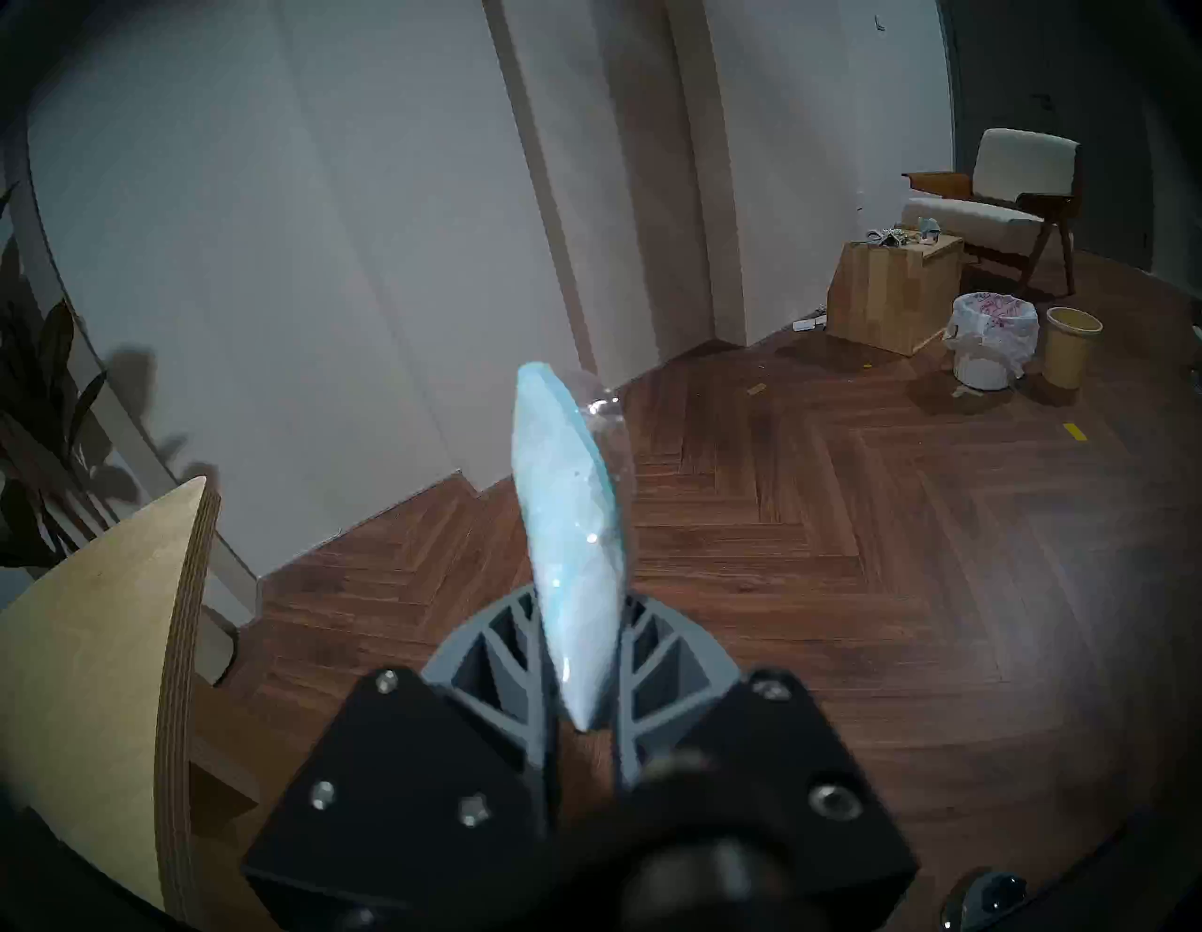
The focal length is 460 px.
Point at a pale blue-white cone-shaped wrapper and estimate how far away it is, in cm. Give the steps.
Location: (561, 477)
Opposite edges: (528, 548), (623, 542)
Apparent size = sqrt((623 - 528)^2 + (548 - 542)^2) = 95 px
Physical size: about 2.0 cm
Distance = focal length * physical size / apparent size = 460 * 2.0 / 95 = 9.7 cm
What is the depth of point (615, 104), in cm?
144.1
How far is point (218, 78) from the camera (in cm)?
84.5
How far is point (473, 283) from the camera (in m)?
1.26
